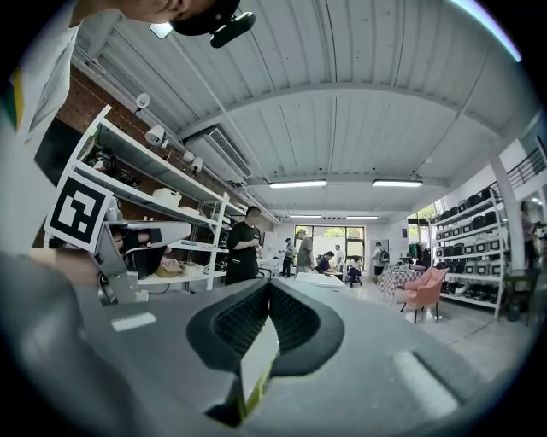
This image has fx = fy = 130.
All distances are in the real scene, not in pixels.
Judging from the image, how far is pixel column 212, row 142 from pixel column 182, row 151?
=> ~605 millimetres
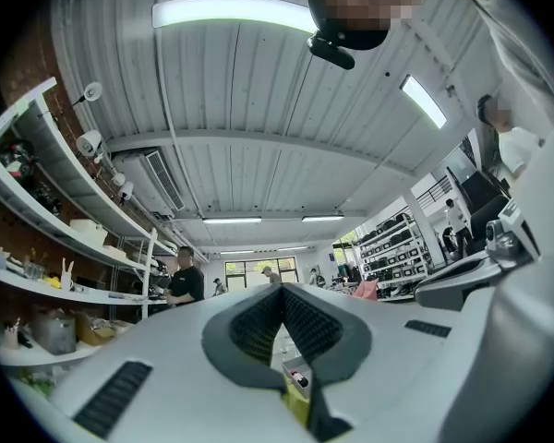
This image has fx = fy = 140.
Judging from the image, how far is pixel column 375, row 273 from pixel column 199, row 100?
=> ~5124 millimetres
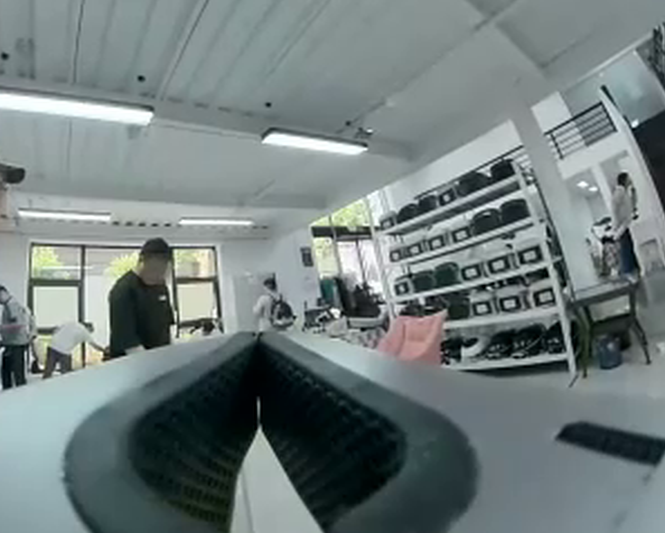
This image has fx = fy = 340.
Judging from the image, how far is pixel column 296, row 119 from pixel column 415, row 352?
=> ~2322 millimetres
